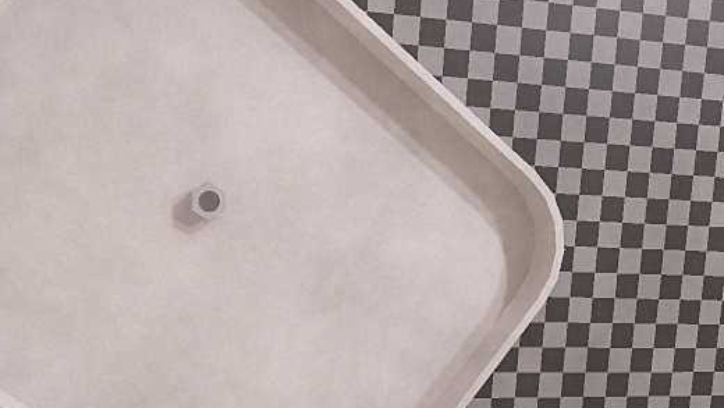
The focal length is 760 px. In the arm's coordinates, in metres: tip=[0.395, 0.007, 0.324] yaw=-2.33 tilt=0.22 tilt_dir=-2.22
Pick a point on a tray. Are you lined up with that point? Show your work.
Tray: at (173, 314)
Spot straight below the gripper: (197, 303)
Gap right in the picture ≈ -0.012 m
Gap up in the picture ≈ -0.005 m
Picture right, in the arm's axes = (cos(yaw), sin(yaw)) = (cos(-2.33), sin(-2.33)) = (-0.688, -0.725)
Picture up, in the arm's axes = (-sin(yaw), cos(yaw)) = (0.725, -0.688)
Move = gap right · picture right + gap up · picture up = -0.012 · (-0.688, -0.725) + (-0.005) · (0.725, -0.688) = (0.005, 0.012) m
Target = tip + move = (0.395, 0.007) + (0.005, 0.012) = (0.400, 0.019) m
Length of the move = √(0.005² + 0.012²) = 0.013 m
Lined up (within 0.02 m)? 0.013 < 0.02, so yes
